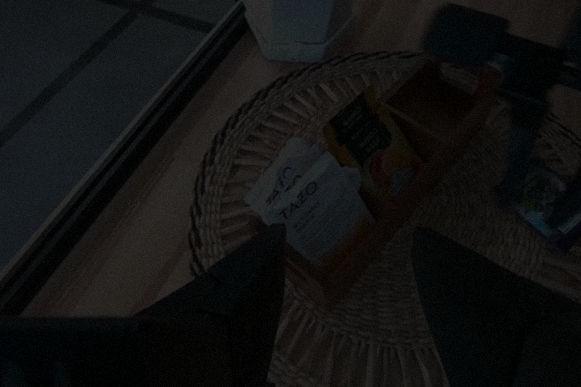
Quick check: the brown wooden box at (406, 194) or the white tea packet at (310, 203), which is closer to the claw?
white tea packet
